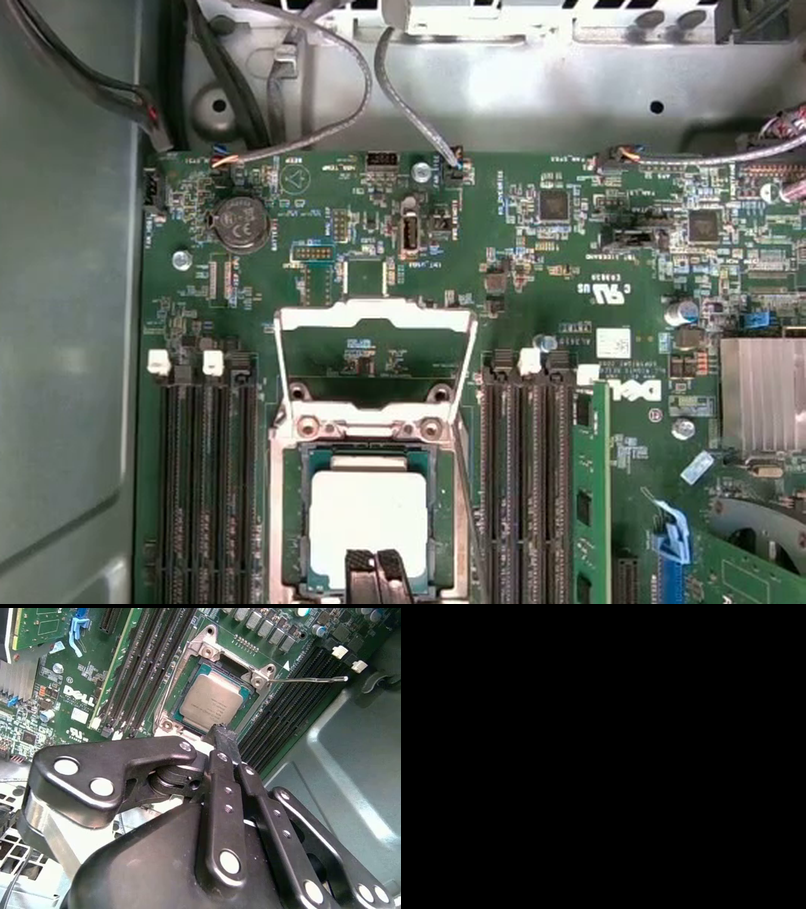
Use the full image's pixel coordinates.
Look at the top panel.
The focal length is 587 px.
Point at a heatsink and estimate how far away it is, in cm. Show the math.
Pixel: (761, 392)
Edge pixels: (762, 337), (762, 452)
Span in the image = 452 - 337 = 115 px
Actual span ≈ 4.2 cm
Distance from the camera = focal length · actual span / span in the image = 587 · 4.2 / 115 = 21.4 cm
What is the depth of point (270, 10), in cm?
22.3
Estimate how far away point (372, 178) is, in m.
0.23
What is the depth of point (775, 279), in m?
0.22
